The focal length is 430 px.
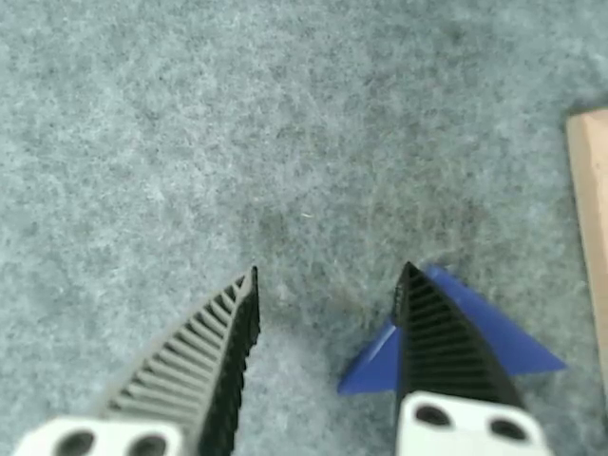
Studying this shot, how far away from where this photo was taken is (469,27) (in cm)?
13.7

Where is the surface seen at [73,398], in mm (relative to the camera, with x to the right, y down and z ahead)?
(-71, 53, 133)

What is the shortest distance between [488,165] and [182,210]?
3.85 inches

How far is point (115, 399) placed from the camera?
8.2 centimetres

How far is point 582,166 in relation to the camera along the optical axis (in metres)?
0.137

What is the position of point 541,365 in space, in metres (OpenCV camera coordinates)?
(0.069, 0.041, 0.126)

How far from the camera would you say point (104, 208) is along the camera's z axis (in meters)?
0.134

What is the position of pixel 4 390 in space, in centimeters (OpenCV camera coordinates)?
(-9.3, 5.1, 13.3)

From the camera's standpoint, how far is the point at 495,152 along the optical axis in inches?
5.38

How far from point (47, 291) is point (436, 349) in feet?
0.377

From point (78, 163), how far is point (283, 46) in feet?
0.243

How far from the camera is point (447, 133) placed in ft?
0.448

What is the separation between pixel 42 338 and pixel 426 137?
5.32 inches

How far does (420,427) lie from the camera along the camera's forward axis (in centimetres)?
7.1

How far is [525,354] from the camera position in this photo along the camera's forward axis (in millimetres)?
126

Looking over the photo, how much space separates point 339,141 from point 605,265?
0.305ft

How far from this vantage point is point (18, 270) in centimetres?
13.3

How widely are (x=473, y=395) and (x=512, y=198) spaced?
0.078 metres
